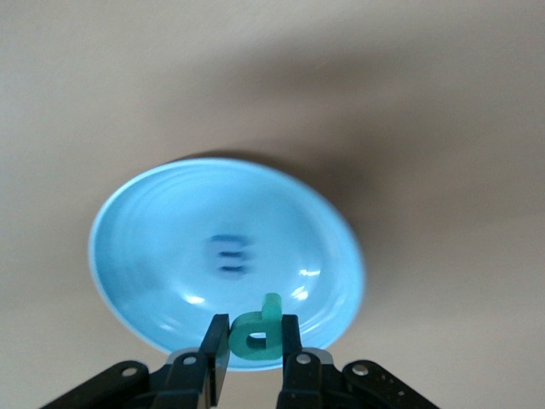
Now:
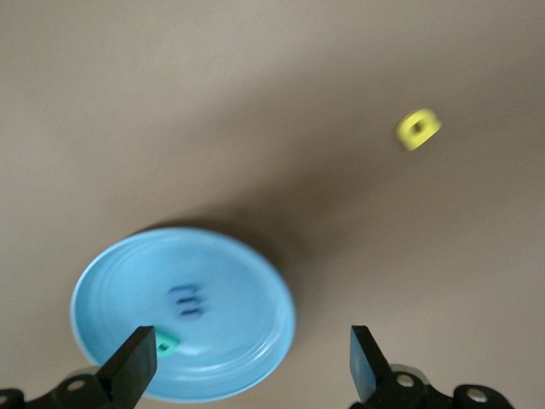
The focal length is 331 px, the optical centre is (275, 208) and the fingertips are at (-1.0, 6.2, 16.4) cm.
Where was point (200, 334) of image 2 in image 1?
[236, 296]
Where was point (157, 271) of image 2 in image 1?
[202, 211]
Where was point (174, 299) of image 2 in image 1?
[216, 250]
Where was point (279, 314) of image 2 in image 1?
[341, 292]
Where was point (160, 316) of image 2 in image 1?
[193, 266]
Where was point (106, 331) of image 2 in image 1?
[127, 270]
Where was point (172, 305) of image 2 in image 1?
[211, 256]
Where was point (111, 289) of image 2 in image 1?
[142, 221]
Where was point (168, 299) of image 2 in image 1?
[207, 248]
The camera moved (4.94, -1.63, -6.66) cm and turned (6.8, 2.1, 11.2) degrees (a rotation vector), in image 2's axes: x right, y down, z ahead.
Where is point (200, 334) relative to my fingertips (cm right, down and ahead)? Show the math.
Same point in image 1: (236, 296)
Lens distortion: small
With the camera's turn undone = (236, 296) rotated by (-6.8, -2.1, -11.2) degrees = (244, 347)
Shift in x = 244 − 200 = 44 px
Pixels from centre = 244 − 275 = -31 px
Depth = (focal length × move right − pixels from centre × move ahead) ÷ shift = (331 × 4.94 − (-31) × (-6.66)) ÷ 44 = (1635.14 − 206.46) ÷ 44 = 1428.68 ÷ 44 = 32.5 cm
Right of the camera = (x − centre x) × depth ÷ focal length = (200 − 275) × 32.5 ÷ 331 = -7.4 cm
Down from the camera = (y − centre y) × depth ÷ focal length = (334 − 208) × 32.5 ÷ 331 = 12.4 cm
From the fingertips = (right, down, depth) − fingertips = (-7.4, 12.4, 32.5) − (-1.0, 6.2, 16.4) = (-6.4, 6.2, 16.1) cm
Would the fingertips close on that exact spot? no
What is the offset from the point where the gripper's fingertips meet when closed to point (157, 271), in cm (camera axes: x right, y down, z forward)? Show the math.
Same point in image 1: (202, 211)
Lens distortion: small
With the camera's turn undone = (202, 211) rotated by (-6.8, -2.1, -11.2) degrees = (194, 266)
Shift in x = 194 − 157 = 37 px
Pixels from centre = 194 − 275 = -81 px
Depth = (focal length × move right − pixels from centre × move ahead) ÷ shift = (331 × 4.94 − (-81) × (-6.66)) ÷ 37 = (1635.14 − 539.46) ÷ 37 = 1095.68 ÷ 37 = 29.6 cm
Right of the camera = (x − centre x) × depth ÷ focal length = (157 − 275) × 29.6 ÷ 331 = -10.6 cm
Down from the camera = (y − centre y) × depth ÷ focal length = (271 − 208) × 29.6 ÷ 331 = 5.6 cm
From the fingertips = (right, down, depth) − fingertips = (-10.6, 5.6, 29.6) − (-1.0, 6.2, 16.4) = (-9.6, -0.6, 13.2) cm
Would the fingertips close on that exact spot? no
